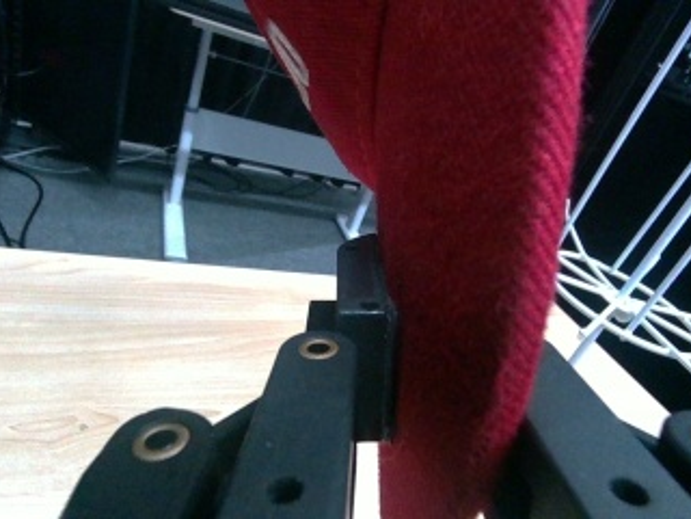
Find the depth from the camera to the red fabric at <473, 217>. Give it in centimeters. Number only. 6.2
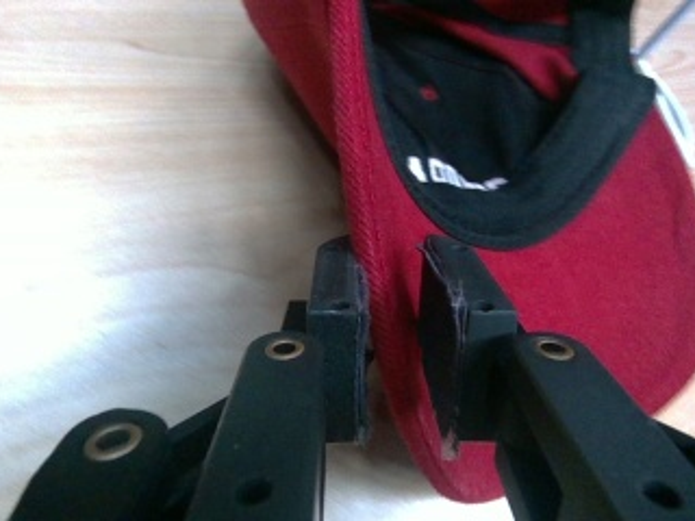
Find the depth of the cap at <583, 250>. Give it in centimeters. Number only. 20.7
